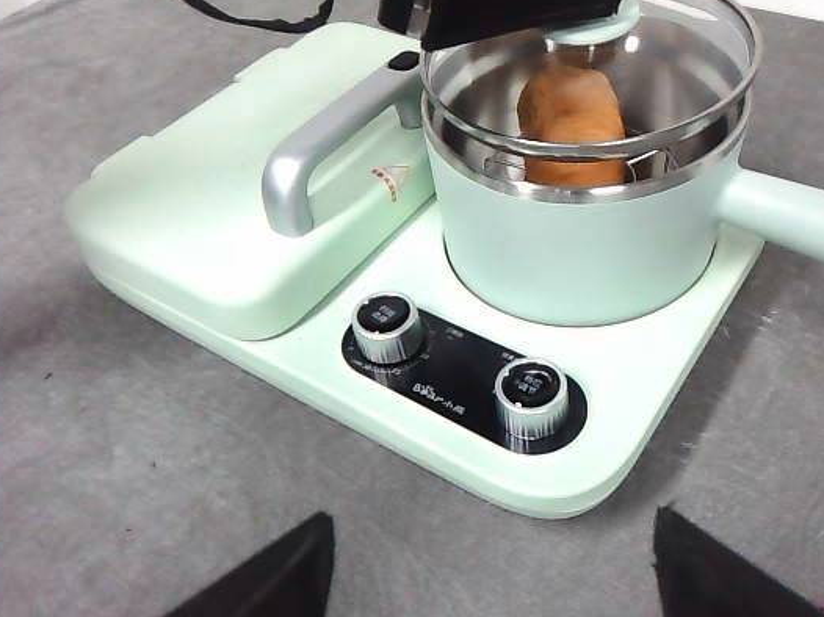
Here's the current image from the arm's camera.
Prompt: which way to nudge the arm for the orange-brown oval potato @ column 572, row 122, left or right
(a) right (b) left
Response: (a)

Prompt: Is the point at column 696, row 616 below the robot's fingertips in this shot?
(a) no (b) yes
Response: (b)

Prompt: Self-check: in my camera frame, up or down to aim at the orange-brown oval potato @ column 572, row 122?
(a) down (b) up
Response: (b)

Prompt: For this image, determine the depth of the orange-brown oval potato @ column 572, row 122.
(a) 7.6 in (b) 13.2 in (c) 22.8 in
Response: (b)

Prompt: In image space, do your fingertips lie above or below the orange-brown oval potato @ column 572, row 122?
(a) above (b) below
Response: (b)

